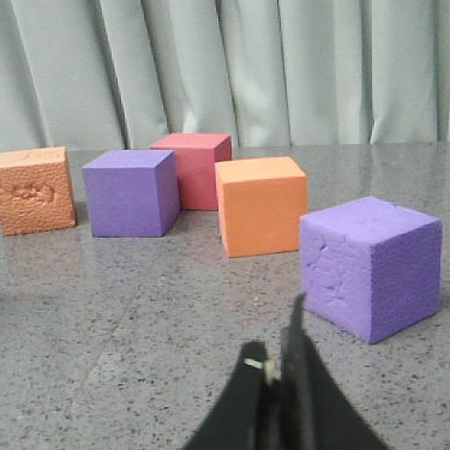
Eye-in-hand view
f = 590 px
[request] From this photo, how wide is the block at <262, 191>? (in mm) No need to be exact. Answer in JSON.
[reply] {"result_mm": 64}
